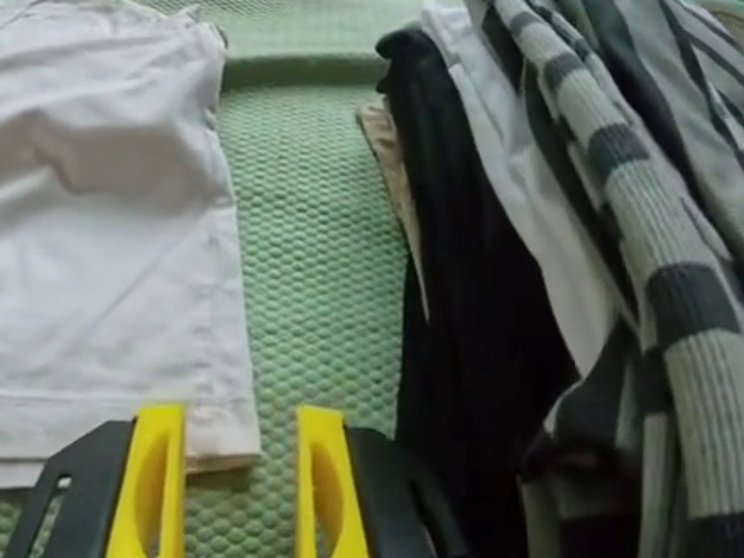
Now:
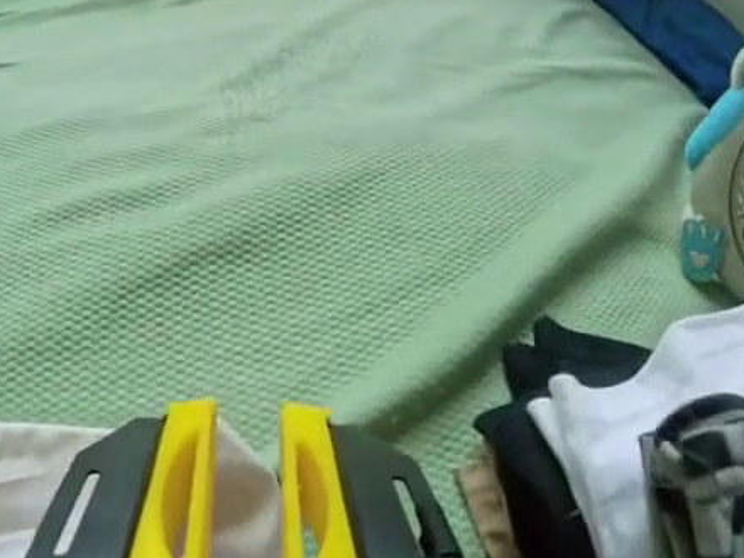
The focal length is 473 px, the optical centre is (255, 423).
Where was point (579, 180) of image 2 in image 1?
hidden
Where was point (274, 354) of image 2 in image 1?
[236, 41]
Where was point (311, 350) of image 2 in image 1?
[264, 46]
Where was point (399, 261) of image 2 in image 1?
[347, 35]
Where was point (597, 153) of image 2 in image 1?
hidden
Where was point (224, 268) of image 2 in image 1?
[217, 8]
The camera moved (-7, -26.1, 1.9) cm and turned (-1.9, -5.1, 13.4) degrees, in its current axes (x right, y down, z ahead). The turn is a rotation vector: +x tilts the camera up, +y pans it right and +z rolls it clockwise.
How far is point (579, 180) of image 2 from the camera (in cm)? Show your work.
Same point in image 1: hidden, so can't triangulate
Depth by eye ≈ 34.1 cm
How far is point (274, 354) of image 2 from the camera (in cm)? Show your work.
Same point in image 1: (236, 41)
Lens distortion: too large to triangulate
Depth by eye ≈ 27.8 cm
